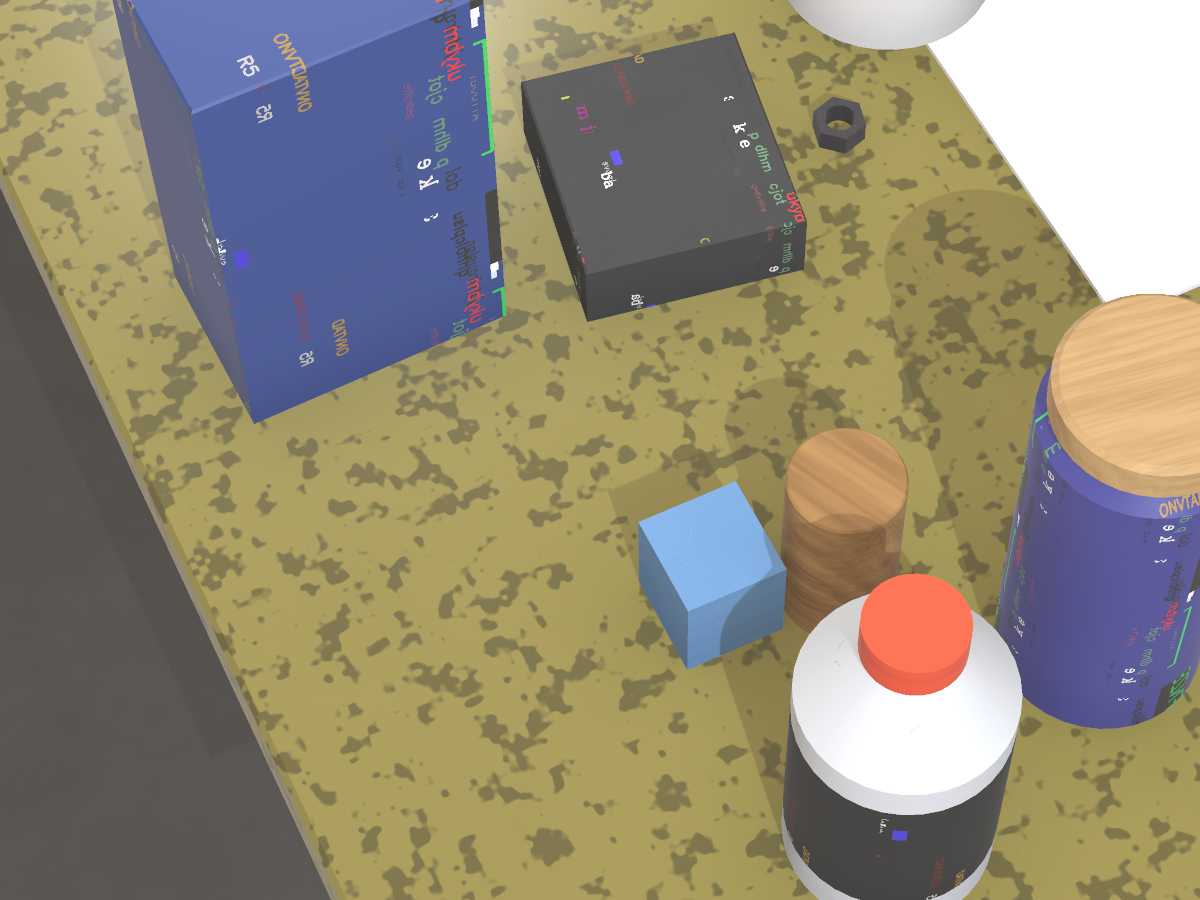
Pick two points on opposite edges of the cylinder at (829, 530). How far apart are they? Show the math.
Real size ≈ 3.6 cm
Edge pixels: (782, 527), (902, 535)
Apparent size = sqrt((902 - 782)^2 + (535 - 527)^2) = 120 px
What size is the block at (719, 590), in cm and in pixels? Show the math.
Real size ≈ 5.0 cm
Edge pixels: (682, 504), (743, 645)
Apparent size = sqrt((743 - 682)^2 + (645 - 504)^2) = 154 px
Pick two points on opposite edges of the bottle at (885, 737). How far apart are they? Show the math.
Real size ≈ 6.2 cm
Edge pixels: (788, 730), (1013, 747)
Apparent size = sqrt((1013 - 788)^2 + (747 - 730)^2) = 226 px
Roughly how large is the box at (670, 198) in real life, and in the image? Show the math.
Real size ≈ 8.6 cm
Edge pixels: (635, 55), (694, 295)
Apparent size = sqrt((694 - 635)^2 + (295 - 55)^2) = 247 px
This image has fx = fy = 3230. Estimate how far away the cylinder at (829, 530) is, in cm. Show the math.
Distance from the camera = focal length * real size / apparent size = 3230 * 3.6 / 120 = 96.9 cm
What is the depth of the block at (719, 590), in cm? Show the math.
Distance from the camera = focal length * real size / apparent size = 3230 * 5.0 / 154 = 104.9 cm
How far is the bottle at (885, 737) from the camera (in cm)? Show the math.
Distance from the camera = focal length * real size / apparent size = 3230 * 6.2 / 226 = 88.6 cm
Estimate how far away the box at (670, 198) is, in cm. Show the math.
Distance from the camera = focal length * real size / apparent size = 3230 * 8.6 / 247 = 112.5 cm
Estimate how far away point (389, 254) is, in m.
1.00
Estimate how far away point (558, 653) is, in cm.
100.0
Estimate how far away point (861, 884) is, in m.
0.93
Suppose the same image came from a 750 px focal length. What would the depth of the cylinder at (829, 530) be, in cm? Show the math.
Distance from the camera = focal length * real size / apparent size = 750 * 3.6 / 120 = 22.5 cm
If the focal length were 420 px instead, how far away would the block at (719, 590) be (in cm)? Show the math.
Distance from the camera = focal length * real size / apparent size = 420 * 5.0 / 154 = 13.6 cm
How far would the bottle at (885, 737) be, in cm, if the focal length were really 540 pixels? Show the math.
Distance from the camera = focal length * real size / apparent size = 540 * 6.2 / 226 = 14.8 cm
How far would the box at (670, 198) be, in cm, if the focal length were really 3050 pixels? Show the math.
Distance from the camera = focal length * real size / apparent size = 3050 * 8.6 / 247 = 106.2 cm
